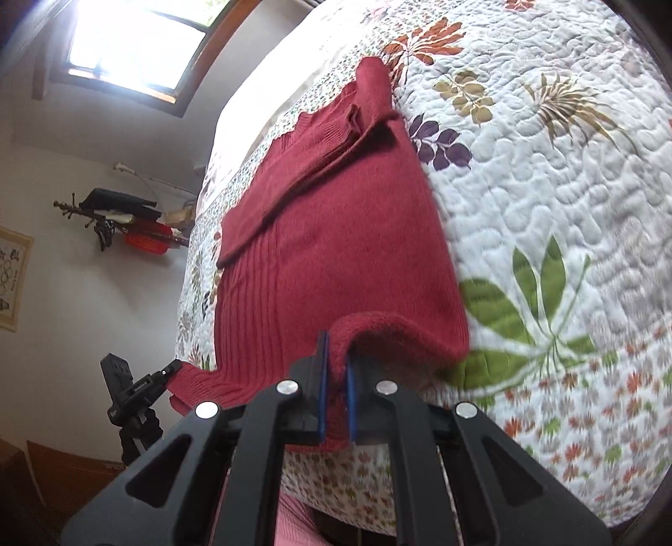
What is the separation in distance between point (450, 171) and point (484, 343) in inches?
5.41

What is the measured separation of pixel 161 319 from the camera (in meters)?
2.035

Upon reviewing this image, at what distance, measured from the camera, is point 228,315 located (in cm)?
43.8

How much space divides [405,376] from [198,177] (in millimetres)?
2919

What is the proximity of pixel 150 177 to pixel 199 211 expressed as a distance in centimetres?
203.6

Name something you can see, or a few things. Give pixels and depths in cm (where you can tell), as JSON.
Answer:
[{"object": "wall rack", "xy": [122, 223], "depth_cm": 158.2}, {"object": "window", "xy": [139, 46]}]

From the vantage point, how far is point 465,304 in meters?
0.164

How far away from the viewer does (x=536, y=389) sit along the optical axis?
121 mm

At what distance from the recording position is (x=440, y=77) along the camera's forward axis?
0.690 feet

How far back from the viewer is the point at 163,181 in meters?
2.277

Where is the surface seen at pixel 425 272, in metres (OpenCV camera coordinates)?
(0.069, -0.002, 0.193)

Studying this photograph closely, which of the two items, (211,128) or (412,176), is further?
(211,128)

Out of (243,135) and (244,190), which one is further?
(243,135)

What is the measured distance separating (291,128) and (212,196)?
1.846 feet

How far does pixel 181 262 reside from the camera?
7.659ft

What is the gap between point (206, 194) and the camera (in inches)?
40.61

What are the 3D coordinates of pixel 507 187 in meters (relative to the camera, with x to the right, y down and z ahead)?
(0.132, -0.068, 0.158)

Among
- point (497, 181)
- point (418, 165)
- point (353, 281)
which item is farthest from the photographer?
point (353, 281)
